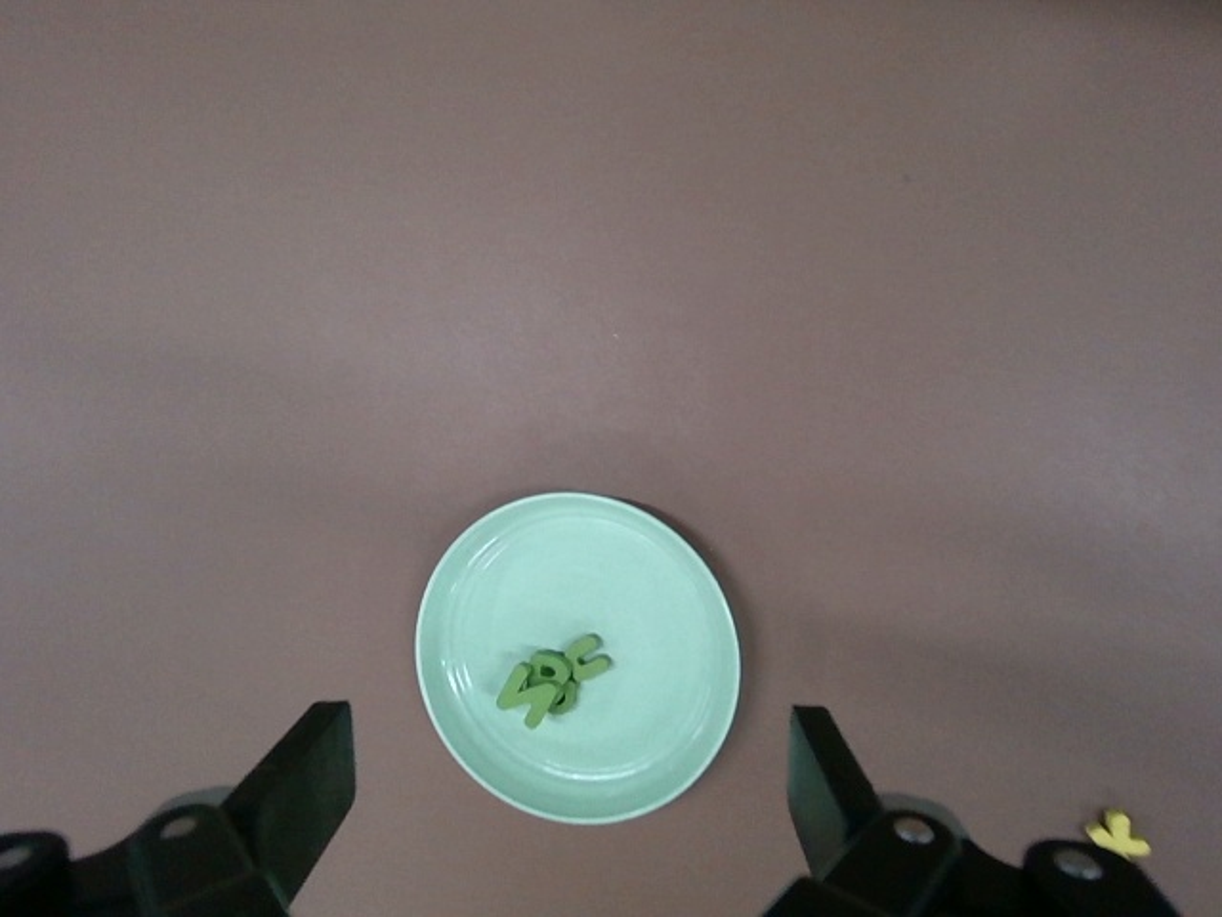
breadth of the pale green plate	19.7 centimetres
estimated depth of the pale green plate	46.1 centimetres
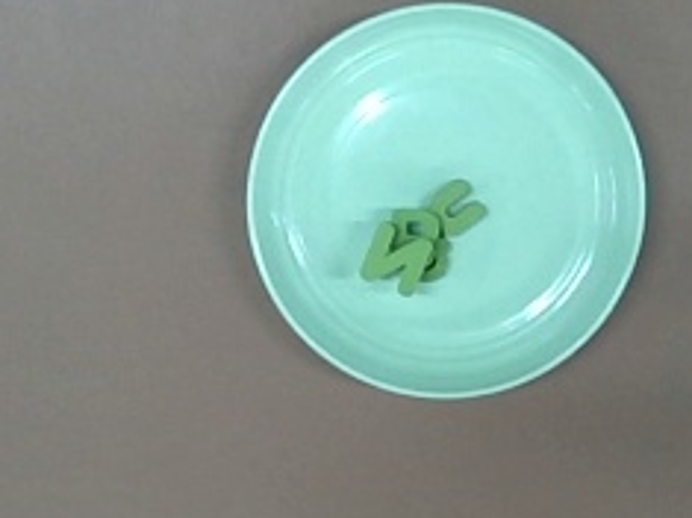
breadth of the glossy pale green plate	19.9 centimetres
estimated depth of the glossy pale green plate	58.8 centimetres
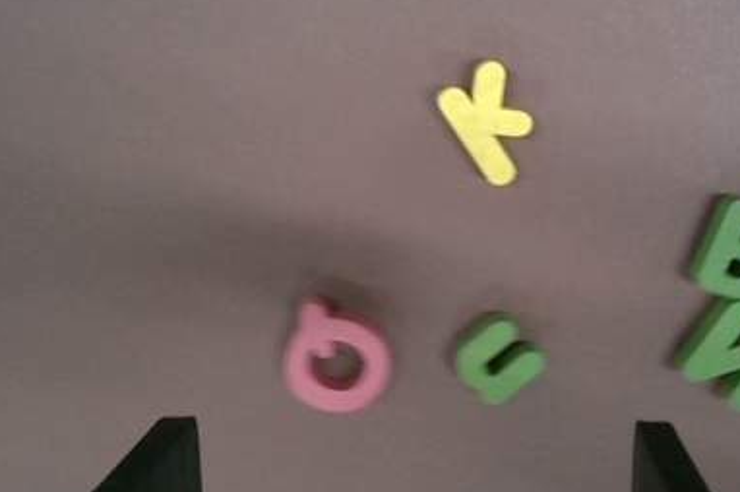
breadth of the pink letter located at [326, 328]	3.5 centimetres
estimated depth of the pink letter located at [326, 328]	23.5 centimetres
